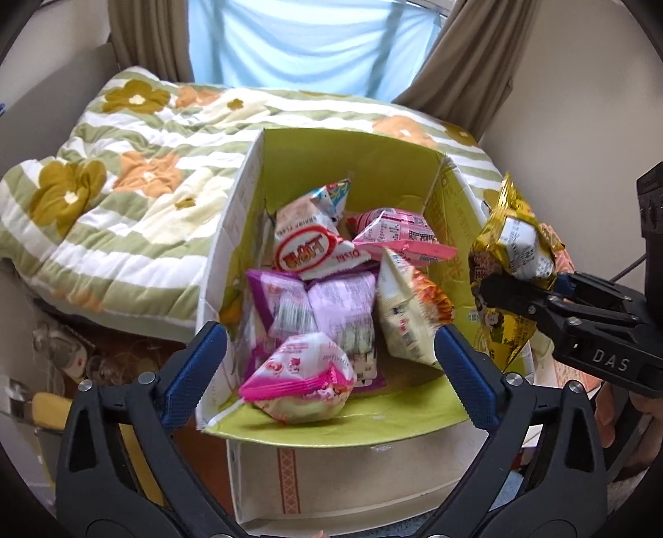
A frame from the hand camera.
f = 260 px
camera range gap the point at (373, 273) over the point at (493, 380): 0.179m
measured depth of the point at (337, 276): 0.238m
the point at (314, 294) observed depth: 0.220m
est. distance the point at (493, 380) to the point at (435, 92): 1.467m
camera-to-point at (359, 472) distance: 0.189m
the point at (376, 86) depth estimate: 1.118m
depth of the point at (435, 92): 1.093m
